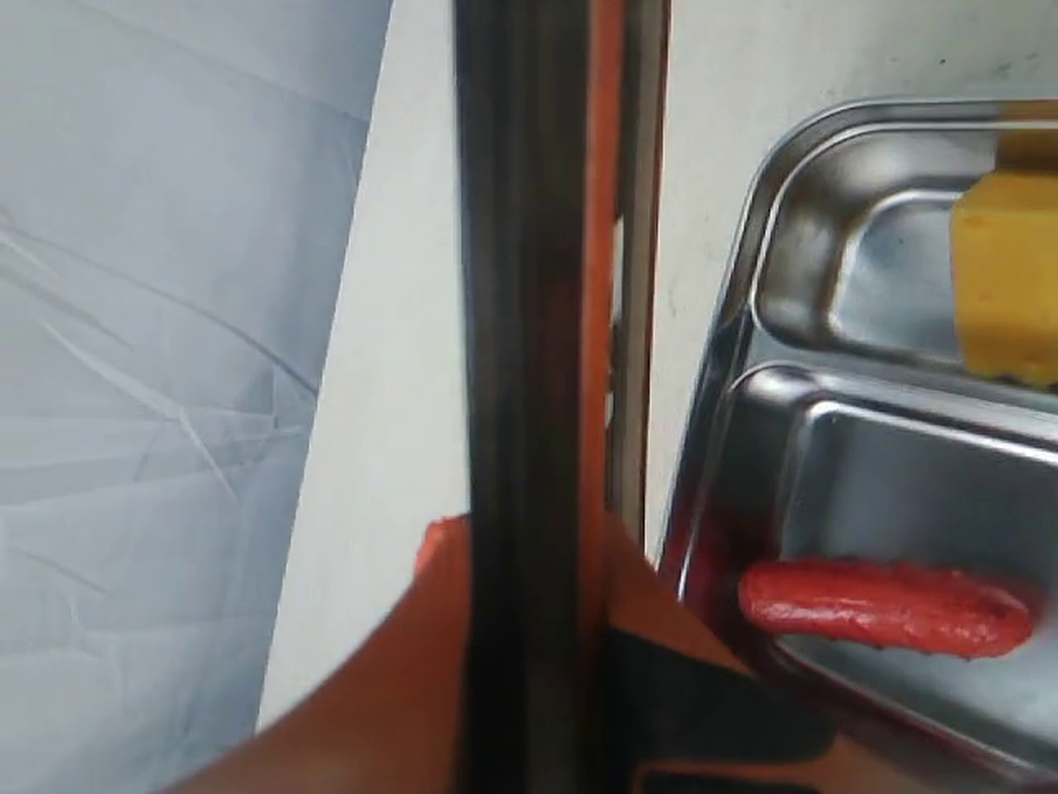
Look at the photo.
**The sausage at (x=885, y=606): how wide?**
Approx. 2.7 cm.

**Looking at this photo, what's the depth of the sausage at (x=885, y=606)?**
Approx. 27.3 cm.

